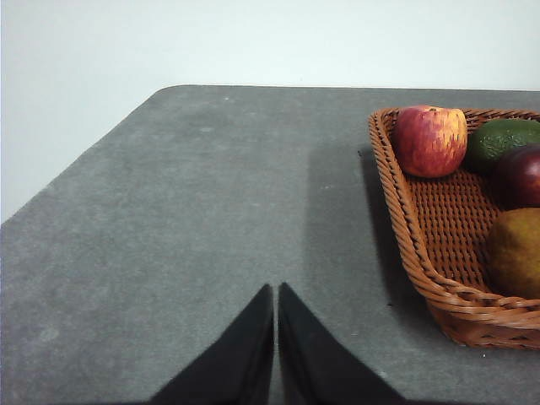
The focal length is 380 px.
The distance between the lens and pixel (207, 38) is 65.9 centimeters.
Measured from the camera, pixel (337, 313) sits behind pixel (263, 392) by 15.9 centimeters.
Of pixel (362, 185) and pixel (209, 261), the camera is closer to pixel (209, 261).
From the lens, pixel (398, 279) is about 28.7 centimeters away.
The direct distance between pixel (207, 38) and pixel (430, 184) works out to 46.9 centimeters.
The camera sees pixel (430, 184) at a depth of 38.4 centimeters.
